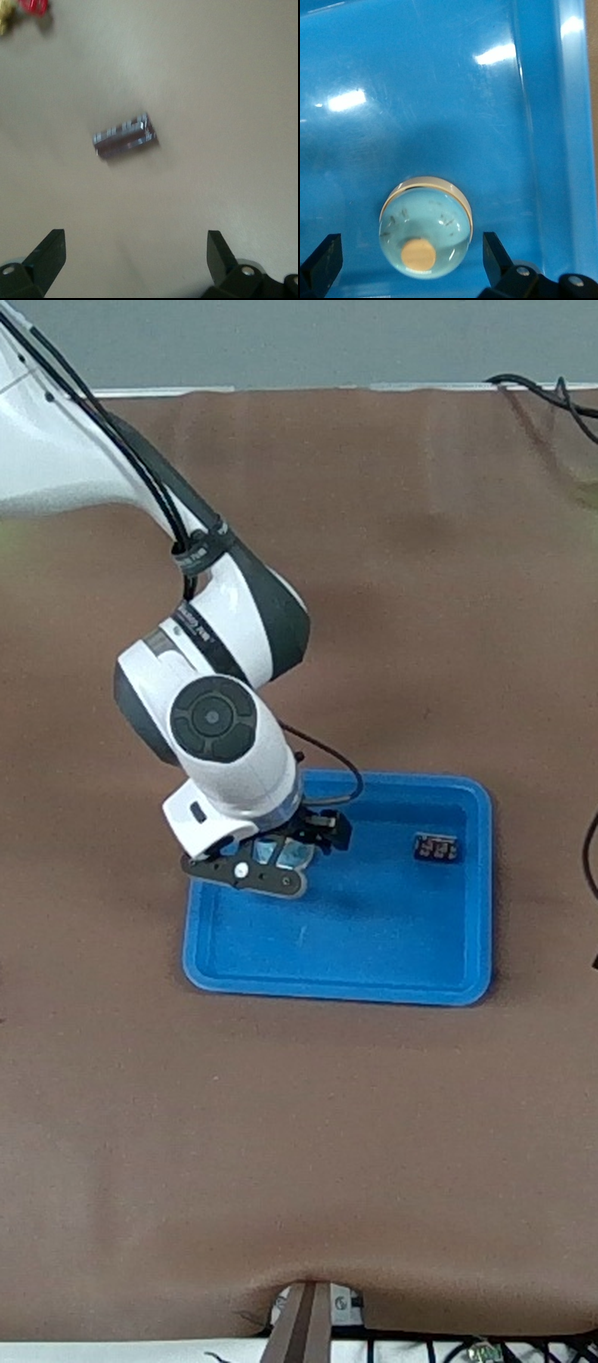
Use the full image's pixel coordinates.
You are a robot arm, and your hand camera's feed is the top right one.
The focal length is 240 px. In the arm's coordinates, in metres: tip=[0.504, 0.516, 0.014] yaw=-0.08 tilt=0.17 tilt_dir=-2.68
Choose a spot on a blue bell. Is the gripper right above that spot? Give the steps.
Blue bell: pixel (425, 228)
Where the gripper would land: (412, 237)
Gap right in the picture ≈ 0.013 m
Gap up in the picture ≈ 0.019 m
Picture right, in the arm's axes = (cos(yaw), sin(yaw)) = (cos(-0.08), sin(-0.08)) = (0.997, -0.080)
Picture up, in the arm's axes = (-sin(yaw), cos(yaw)) = (0.080, 0.997)
Move = gap right × picture right + gap up × picture up = 0.013 × (0.997, -0.080) + 0.019 × (0.080, 0.997) = (0.014, 0.018) m
Goal = tip + move = (0.504, 0.516) + (0.014, 0.018) = (0.518, 0.534) m
Distance to move = √(0.014² + 0.018²) = 0.023 m
Lined up (within 0.02 m)? 0.023 ≥ 0.02, so no
